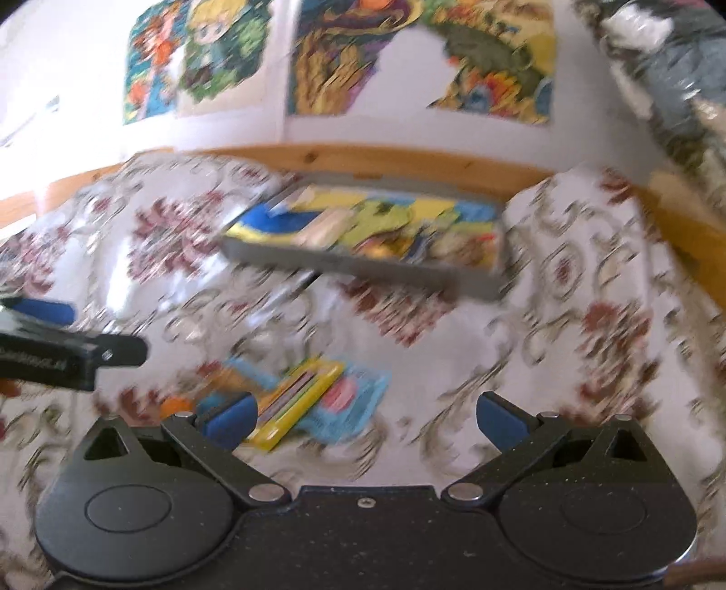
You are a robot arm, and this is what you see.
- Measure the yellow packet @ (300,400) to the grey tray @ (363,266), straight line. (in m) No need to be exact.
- The distance from the yellow packet @ (300,400) to the grey tray @ (363,266) is 0.16 m.
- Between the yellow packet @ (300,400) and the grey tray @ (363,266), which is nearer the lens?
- Weighing the grey tray @ (363,266) against the yellow packet @ (300,400) for camera distance, the nearer is the yellow packet.
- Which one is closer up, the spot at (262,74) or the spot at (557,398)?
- Checking the spot at (262,74) against the spot at (557,398), the one with less depth is the spot at (557,398).
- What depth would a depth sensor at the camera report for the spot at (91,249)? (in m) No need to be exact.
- Looking through the camera, the spot at (91,249) is about 0.37 m away.
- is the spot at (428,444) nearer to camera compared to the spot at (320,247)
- Yes.
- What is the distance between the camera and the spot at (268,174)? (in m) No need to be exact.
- The camera sees the spot at (268,174) at a depth of 0.54 m.
